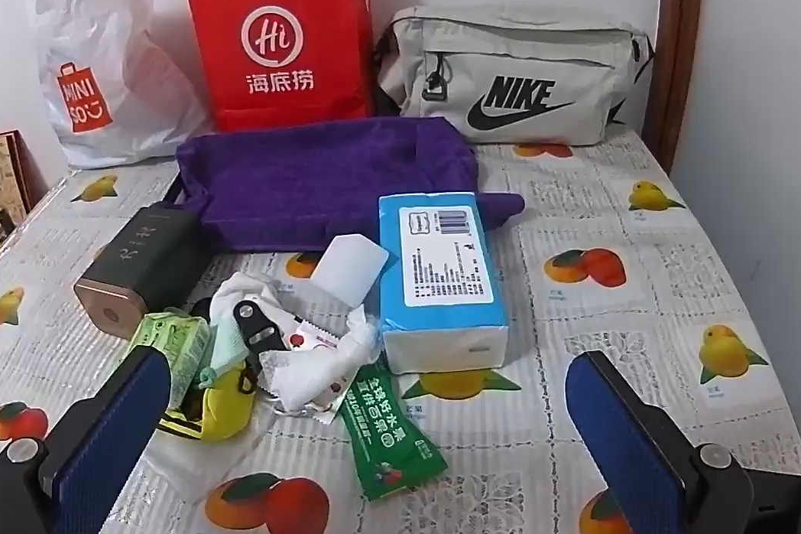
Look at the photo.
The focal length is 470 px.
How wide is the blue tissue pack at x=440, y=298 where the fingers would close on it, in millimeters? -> It measures about 88 millimeters.
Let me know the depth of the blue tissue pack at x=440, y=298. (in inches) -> Looks like 12.9 inches.
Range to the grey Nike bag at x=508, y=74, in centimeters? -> 56.3 centimeters, roughly.
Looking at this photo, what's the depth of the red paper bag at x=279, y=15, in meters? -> The red paper bag at x=279, y=15 sits about 0.560 meters away.
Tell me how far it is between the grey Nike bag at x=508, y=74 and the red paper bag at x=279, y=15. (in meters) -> 0.303 meters
